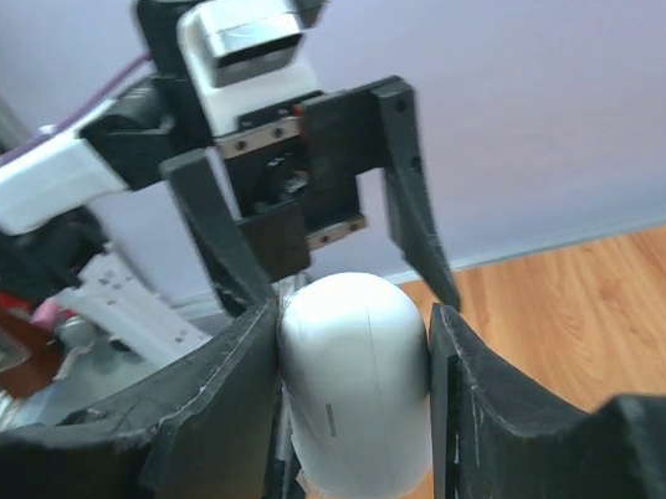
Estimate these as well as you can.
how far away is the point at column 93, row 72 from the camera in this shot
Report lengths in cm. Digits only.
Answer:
71.9
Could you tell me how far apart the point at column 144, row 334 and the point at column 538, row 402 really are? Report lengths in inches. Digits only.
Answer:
22.8
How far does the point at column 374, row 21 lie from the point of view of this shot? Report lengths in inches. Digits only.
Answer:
26.8
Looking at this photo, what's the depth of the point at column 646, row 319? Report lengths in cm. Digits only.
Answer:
66.5
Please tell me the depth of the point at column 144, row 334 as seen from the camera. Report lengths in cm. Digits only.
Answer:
59.9
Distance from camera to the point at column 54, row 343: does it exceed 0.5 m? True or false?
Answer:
true
